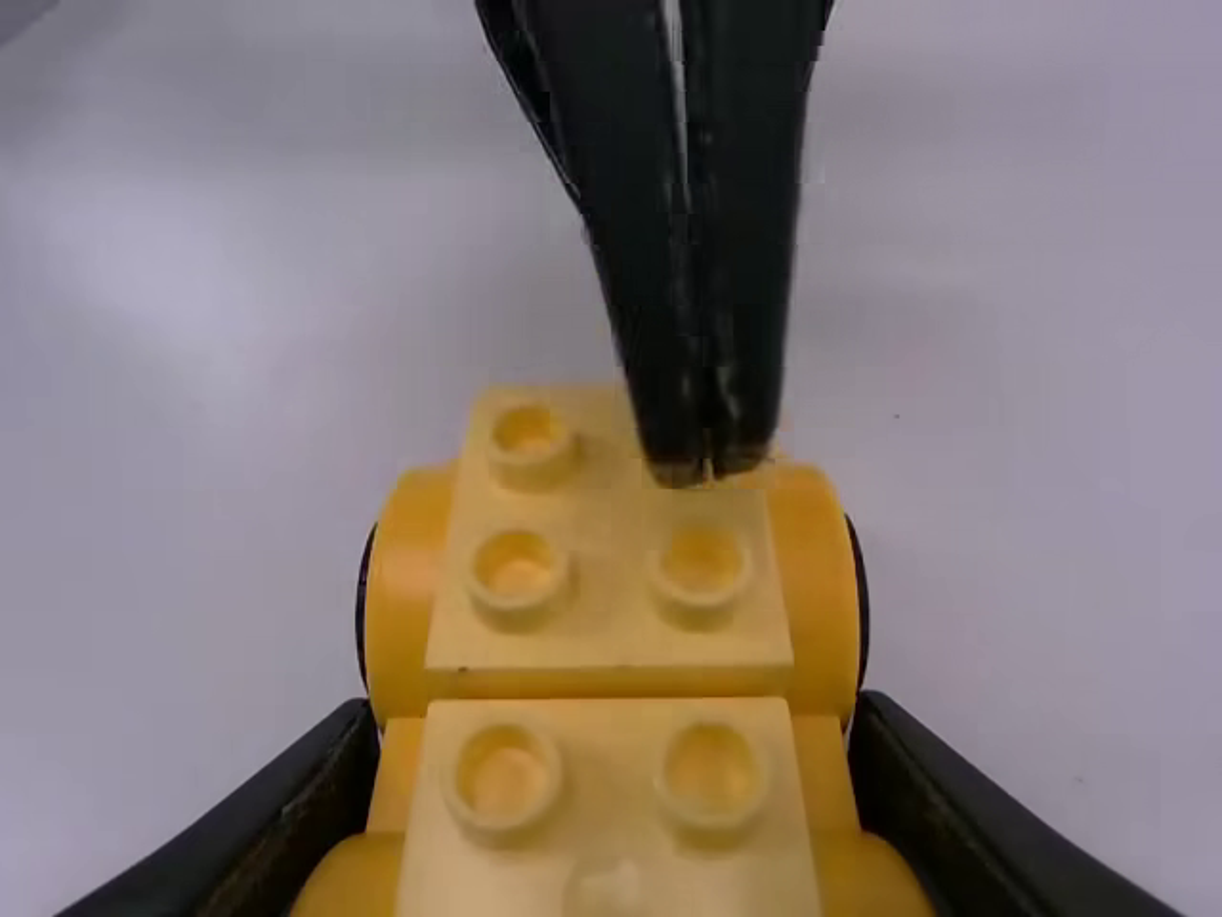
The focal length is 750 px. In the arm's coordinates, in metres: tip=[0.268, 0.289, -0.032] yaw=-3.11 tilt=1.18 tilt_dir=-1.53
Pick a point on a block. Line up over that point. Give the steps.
Block: pixel (554, 807)
Spot straight below the gripper: (618, 742)
Error right in the image ≈ -0.004 m
Error up in the image ≈ -0.018 m
Image right, in the arm's axes = (cos(yaw), sin(yaw)) = (cos(-3.11), sin(-3.11)) = (-1.000, -0.032)
Image up, in the arm's axes = (-sin(yaw), cos(yaw)) = (0.032, -1.000)
Move = error right * image right + error up * image up = -0.004 * (-1.000, -0.032) + (-0.018) * (0.032, -1.000) = (0.003, 0.018) m
Goal = tip + move = (0.268, 0.289) + (0.003, 0.018) = (0.271, 0.307) m
Length of the move = sqrt(0.003^2 + 0.018^2) = 0.018 m
Lined up before the move (within 0.02 m)? 0.018 < 0.02, so yes
